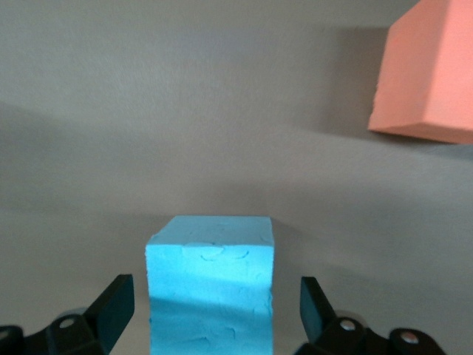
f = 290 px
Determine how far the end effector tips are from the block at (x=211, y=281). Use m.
0.034 meters
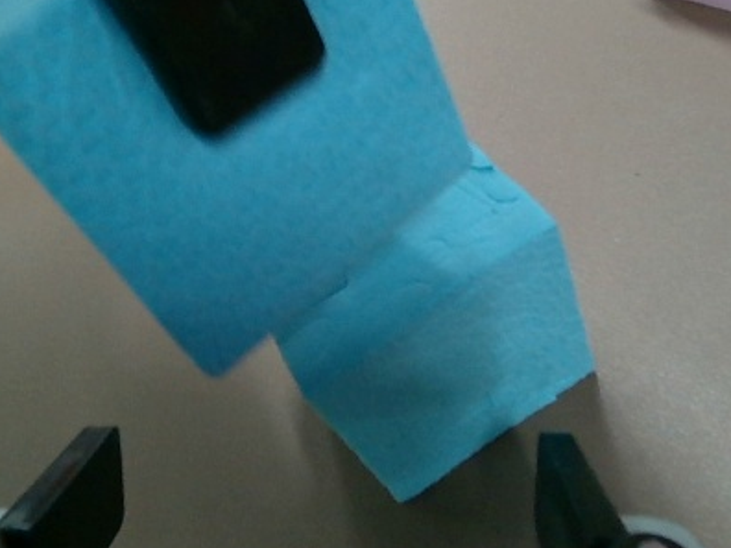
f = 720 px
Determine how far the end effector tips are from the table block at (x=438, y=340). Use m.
0.038 meters
